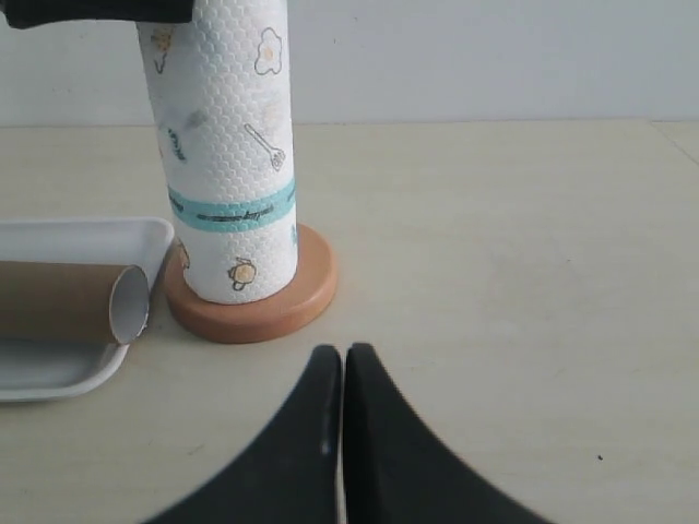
Q: Is it the case that the spot at (137,376) is closer to the camera than the spot at (326,158)? Return a boolean.
A: true
Q: Quick one: depth of the spot at (150,233)? I need it in inches.
A: 18.4 inches
Q: How far is the spot at (310,195) from me, looking through this camera? I need it in inches.
A: 20.9 inches
Q: As seen in the photo, which lies farther from the camera: the spot at (611,261) or the spot at (83,46)?
A: the spot at (83,46)
Q: How far away from the viewer does the spot at (62,103) sit? I need it in inches.
A: 25.9 inches
Q: I'm wondering how far the spot at (310,195) is from the spot at (83,46). I need it in inches.
A: 12.9 inches
Q: Find the distance between the spot at (150,233) and the spot at (611,261). I need it in inches.
A: 15.1 inches
